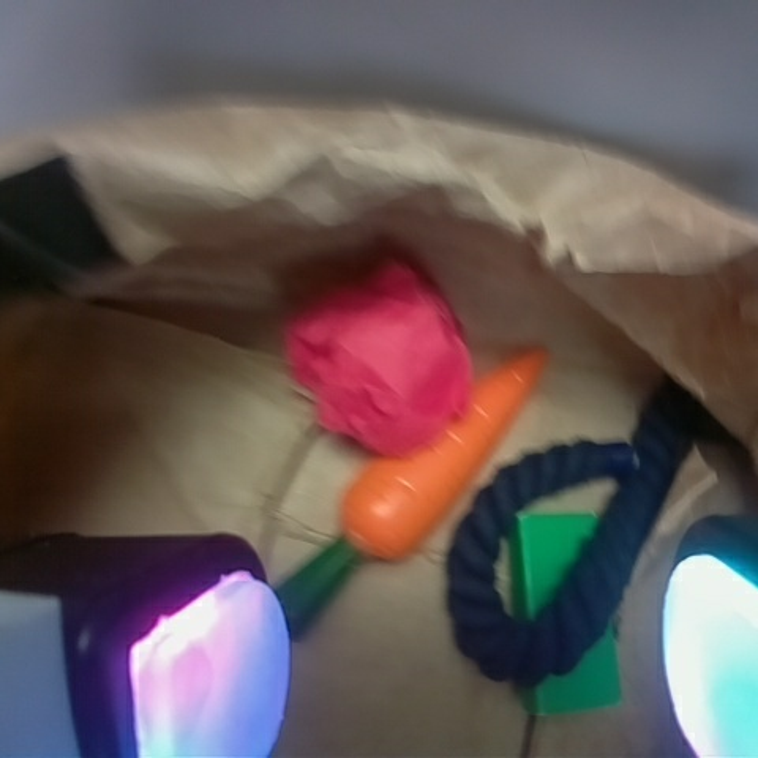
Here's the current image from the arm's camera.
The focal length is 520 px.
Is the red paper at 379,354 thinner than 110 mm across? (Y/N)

Y

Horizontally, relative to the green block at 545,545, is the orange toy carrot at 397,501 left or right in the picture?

left

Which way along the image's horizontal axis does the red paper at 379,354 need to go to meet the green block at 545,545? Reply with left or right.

right

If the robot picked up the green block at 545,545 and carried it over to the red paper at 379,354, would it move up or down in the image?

up

